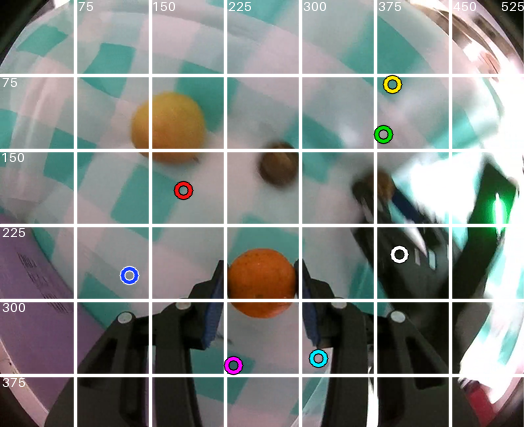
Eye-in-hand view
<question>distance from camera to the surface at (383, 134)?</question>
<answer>13.4 centimeters</answer>
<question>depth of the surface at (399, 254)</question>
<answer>12.3 centimeters</answer>
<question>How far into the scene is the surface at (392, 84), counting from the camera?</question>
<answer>9.6 centimeters</answer>
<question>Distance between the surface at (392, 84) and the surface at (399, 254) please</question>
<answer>12.3 centimeters</answer>
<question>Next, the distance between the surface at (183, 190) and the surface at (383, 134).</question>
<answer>17.6 centimeters</answer>
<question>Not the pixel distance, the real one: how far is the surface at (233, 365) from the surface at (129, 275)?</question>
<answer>11.7 centimeters</answer>
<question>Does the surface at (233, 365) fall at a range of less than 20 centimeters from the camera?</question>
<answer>yes</answer>
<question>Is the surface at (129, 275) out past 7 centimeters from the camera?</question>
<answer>yes</answer>
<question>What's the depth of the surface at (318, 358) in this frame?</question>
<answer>14.9 centimeters</answer>
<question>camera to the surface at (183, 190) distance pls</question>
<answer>16.7 centimeters</answer>
